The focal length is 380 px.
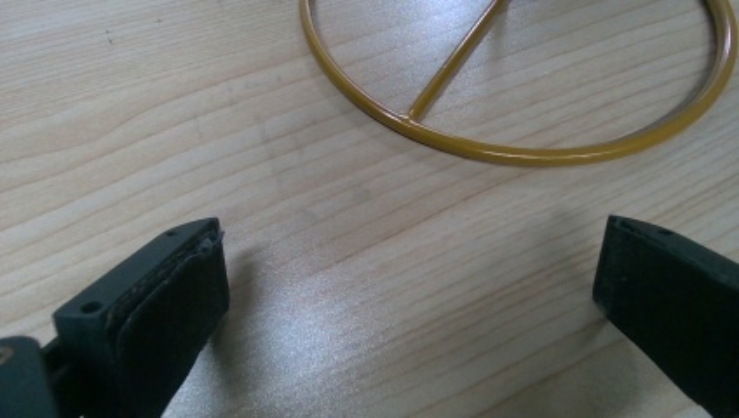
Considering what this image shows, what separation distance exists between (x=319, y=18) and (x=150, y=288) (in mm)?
128

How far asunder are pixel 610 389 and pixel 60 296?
15.5 cm

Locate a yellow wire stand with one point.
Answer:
(525,155)

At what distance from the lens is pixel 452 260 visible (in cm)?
11.2

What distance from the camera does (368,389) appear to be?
9.9cm

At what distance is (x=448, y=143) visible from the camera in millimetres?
124

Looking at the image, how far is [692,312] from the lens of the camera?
70 mm

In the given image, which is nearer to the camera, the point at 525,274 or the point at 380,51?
the point at 525,274

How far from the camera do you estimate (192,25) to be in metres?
0.151

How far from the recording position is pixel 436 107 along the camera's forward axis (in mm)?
134

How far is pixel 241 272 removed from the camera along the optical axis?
11.1 cm

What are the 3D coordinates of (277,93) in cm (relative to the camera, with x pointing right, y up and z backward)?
(-3.3, 4.2, -13.7)

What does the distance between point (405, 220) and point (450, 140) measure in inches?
1.22

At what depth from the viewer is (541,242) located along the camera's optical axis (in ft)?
0.374

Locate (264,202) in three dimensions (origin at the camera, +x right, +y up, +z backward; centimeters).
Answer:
(-3.3, 0.2, -12.0)

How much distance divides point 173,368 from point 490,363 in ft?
0.251

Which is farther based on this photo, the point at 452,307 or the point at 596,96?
the point at 596,96
